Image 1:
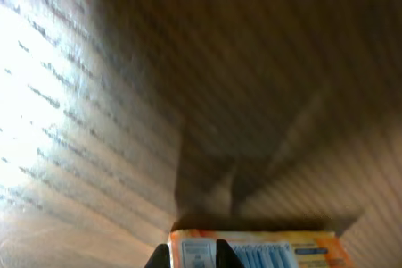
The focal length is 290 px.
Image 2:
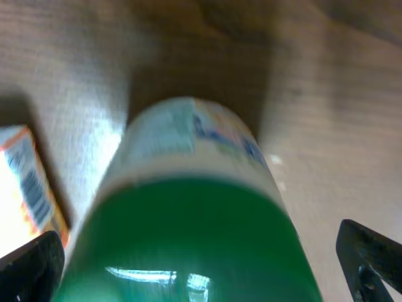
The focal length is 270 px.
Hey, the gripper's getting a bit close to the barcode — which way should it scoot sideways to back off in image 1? Left.
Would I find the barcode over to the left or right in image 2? Left.
